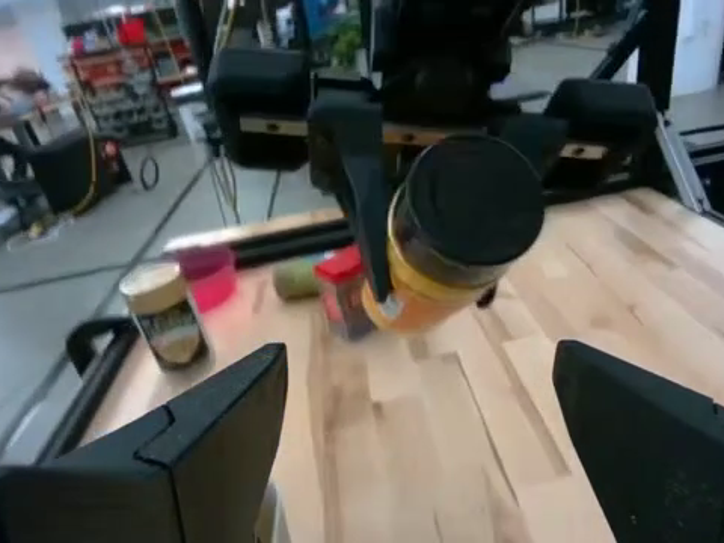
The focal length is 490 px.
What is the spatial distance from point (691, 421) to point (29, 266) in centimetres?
381.6

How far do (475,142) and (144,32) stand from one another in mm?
5417

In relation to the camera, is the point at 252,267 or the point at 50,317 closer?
the point at 252,267

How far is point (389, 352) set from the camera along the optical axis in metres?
0.483

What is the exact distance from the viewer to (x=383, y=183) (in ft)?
0.644

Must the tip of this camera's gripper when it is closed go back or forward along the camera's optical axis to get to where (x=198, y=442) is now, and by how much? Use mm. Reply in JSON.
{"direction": "back", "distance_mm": 43}

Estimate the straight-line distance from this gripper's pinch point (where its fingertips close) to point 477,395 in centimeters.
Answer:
32.3

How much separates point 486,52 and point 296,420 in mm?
332

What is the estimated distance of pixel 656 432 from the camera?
0.071 meters

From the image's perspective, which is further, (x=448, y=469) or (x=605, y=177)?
(x=448, y=469)

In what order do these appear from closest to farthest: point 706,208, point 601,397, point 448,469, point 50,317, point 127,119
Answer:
1. point 601,397
2. point 448,469
3. point 706,208
4. point 50,317
5. point 127,119

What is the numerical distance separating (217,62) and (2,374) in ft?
8.269

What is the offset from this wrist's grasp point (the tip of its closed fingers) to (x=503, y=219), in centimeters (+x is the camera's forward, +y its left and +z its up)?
(3.7, -2.9, 3.6)

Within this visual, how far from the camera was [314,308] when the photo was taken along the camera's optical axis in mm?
581

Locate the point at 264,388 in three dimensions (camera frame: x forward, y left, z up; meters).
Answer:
(0.091, 0.018, -0.022)

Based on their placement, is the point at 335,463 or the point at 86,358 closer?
the point at 335,463

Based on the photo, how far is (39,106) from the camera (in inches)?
156.51

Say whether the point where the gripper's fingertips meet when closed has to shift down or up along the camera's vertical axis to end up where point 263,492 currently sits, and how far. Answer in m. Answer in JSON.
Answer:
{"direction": "down", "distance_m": 0.022}

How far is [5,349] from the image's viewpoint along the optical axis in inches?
91.49

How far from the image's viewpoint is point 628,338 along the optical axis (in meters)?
0.434

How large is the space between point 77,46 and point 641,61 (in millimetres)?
5076

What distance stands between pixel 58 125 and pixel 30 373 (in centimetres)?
293.5

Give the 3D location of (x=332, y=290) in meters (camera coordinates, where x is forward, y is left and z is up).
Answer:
(0.485, 0.029, -0.019)

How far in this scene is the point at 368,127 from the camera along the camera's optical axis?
19.4 centimetres

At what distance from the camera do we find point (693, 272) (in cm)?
50.2

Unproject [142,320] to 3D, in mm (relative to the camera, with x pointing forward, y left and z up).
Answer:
(471, 209, -47)

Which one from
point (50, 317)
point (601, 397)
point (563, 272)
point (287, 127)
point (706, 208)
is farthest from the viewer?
point (50, 317)
